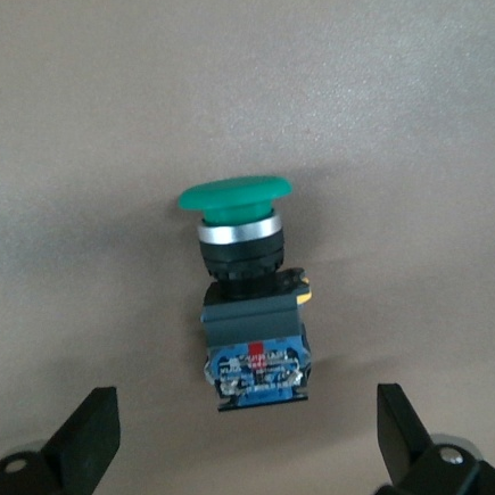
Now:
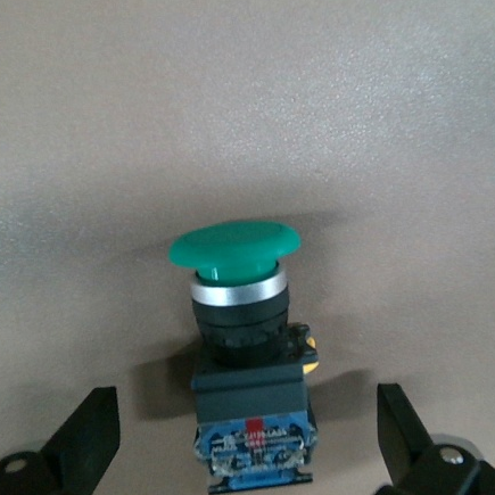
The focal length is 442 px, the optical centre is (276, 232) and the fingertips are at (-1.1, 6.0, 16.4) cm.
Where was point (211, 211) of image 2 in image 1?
[214, 169]
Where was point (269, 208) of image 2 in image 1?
[265, 166]
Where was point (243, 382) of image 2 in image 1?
[245, 311]
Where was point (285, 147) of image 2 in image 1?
[278, 110]
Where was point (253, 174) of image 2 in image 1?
[251, 136]
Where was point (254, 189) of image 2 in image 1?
[252, 149]
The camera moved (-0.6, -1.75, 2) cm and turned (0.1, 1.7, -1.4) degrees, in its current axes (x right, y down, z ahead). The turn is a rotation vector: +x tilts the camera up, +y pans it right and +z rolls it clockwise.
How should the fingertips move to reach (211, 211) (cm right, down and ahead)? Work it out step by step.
In image 1: (214, 169)
Lens distortion: small
Corrected for the turn = (214, 169) rotated by (-0.1, -1.7, 1.4) degrees = (202, 168)
Shift in y = 168 − 211 = -43 px
Pixels from centre = 168 − 232 = -64 px
Depth = (focal length × move down − pixels from centre × move ahead) / shift = (442 × (-1.75) − (-64) × 2) / (-43) = (-773.5 − (-128)) / (-43) = -645.5 / (-43) = 15.0 cm
Right of the camera = (x − centre x) × depth / focal length = (211 − 276) × 15.0 / 442 = -2.2 cm
Down from the camera = (y − centre y) × depth / focal length = (211 − 232) × 15.0 / 442 = -0.7 cm
From the fingertips = (right, down, depth) − fingertips = (-2.2, -0.7, 15.0) − (-1.1, 6.0, 16.4) = (-1.1, -6.7, -1.4) cm
If I closed now, would that point be between the fingertips? no
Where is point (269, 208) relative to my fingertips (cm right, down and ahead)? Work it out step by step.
In image 1: (265, 166)
Lens distortion: small
Corrected for the turn = (265, 166) rotated by (-0.1, -1.7, 1.4) degrees = (253, 166)
Shift in y = 166 − 208 = -42 px
Pixels from centre = 166 − 232 = -66 px
Depth = (focal length × move down − pixels from centre × move ahead) / shift = (442 × (-1.75) − (-66) × 2) / (-42) = (-773.5 − (-132)) / (-42) = -641.5 / (-42) = 15.3 cm
Right of the camera = (x − centre x) × depth / focal length = (269 − 276) × 15.3 / 442 = -0.2 cm
Down from the camera = (y − centre y) × depth / focal length = (208 − 232) × 15.3 / 442 = -0.8 cm
From the fingertips = (right, down, depth) − fingertips = (-0.2, -0.8, 15.3) − (-1.1, 6.0, 16.4) = (0.9, -6.8, -1.1) cm
If I closed now, would that point be between the fingertips? no
